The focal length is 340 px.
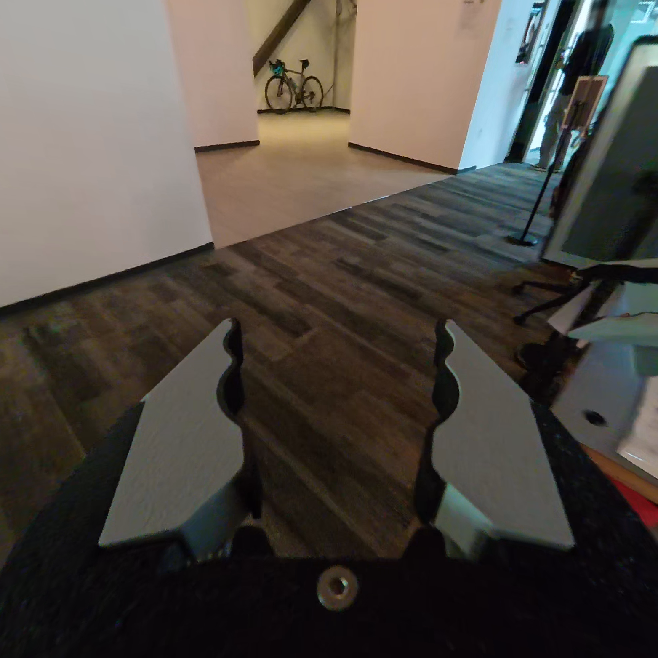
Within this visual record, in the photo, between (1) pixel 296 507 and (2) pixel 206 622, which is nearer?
(2) pixel 206 622

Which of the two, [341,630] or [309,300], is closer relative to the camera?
[341,630]

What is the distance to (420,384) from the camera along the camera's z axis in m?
1.610

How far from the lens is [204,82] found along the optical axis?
4.655m

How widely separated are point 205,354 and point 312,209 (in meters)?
3.517

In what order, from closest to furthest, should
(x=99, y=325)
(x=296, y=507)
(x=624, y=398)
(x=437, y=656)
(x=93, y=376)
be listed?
(x=437, y=656), (x=624, y=398), (x=296, y=507), (x=93, y=376), (x=99, y=325)

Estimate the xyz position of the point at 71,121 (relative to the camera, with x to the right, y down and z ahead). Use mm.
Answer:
(-1237, -990, 1773)

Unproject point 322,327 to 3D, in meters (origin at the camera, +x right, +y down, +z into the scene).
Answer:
(-0.030, 0.004, 1.937)

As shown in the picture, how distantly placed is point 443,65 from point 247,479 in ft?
18.178

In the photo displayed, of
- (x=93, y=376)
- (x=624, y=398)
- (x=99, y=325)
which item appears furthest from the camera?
(x=99, y=325)

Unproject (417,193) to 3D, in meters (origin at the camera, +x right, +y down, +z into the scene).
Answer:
(1.038, -1.542, 4.016)

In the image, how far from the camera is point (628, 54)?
0.487 m

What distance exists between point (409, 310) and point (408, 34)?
4306mm

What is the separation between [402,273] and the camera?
8.116 ft

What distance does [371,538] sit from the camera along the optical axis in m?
1.044

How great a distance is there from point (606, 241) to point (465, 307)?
1637mm

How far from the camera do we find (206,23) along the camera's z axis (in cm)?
440.2

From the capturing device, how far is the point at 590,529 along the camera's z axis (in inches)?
2.25

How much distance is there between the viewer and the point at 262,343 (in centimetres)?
180.8

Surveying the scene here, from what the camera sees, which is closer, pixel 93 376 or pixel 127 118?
pixel 93 376

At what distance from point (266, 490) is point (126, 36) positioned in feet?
7.222

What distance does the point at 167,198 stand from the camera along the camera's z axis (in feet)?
7.329

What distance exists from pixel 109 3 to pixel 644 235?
7.597 feet
